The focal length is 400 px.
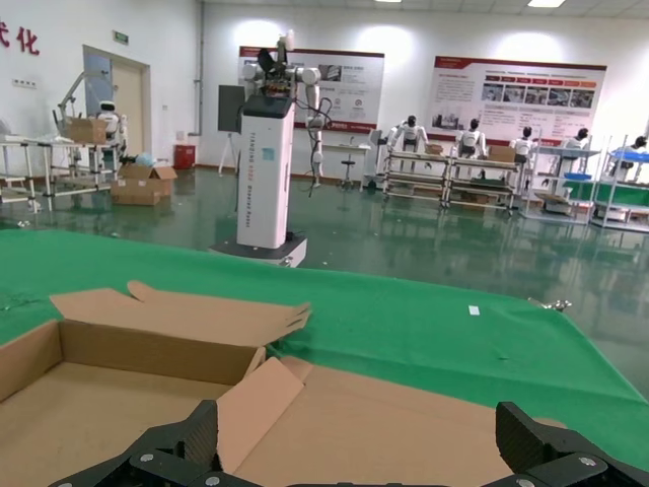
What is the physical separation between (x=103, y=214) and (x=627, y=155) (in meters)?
6.344

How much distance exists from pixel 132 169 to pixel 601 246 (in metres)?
5.564

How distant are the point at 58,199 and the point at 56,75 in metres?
1.604

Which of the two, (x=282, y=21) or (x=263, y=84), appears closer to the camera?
(x=263, y=84)

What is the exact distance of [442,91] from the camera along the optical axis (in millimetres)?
6262

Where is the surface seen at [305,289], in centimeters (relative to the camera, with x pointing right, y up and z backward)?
(-3.8, -8.0, -73.0)

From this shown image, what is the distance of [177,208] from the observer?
4.614 m

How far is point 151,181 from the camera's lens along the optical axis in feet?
15.692

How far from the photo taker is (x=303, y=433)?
0.367 metres

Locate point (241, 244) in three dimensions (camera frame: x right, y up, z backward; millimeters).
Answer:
(-564, 12, -2647)

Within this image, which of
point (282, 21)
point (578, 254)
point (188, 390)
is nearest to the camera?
point (188, 390)

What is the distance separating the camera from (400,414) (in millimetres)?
414

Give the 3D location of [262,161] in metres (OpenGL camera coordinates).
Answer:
(-0.399, 0.520, -2.461)

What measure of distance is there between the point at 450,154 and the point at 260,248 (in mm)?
4298

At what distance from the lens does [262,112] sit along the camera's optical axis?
2380 mm

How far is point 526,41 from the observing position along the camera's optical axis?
586.4 cm

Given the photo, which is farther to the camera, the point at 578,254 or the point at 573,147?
the point at 573,147

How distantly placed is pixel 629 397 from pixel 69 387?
25.74 inches

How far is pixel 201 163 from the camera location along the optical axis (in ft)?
23.745

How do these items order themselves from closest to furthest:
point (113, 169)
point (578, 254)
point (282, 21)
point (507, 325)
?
point (507, 325) → point (578, 254) → point (113, 169) → point (282, 21)

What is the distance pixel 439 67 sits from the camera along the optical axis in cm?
617.8

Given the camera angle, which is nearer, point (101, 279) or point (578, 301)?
point (101, 279)

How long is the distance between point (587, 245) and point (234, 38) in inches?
239.75
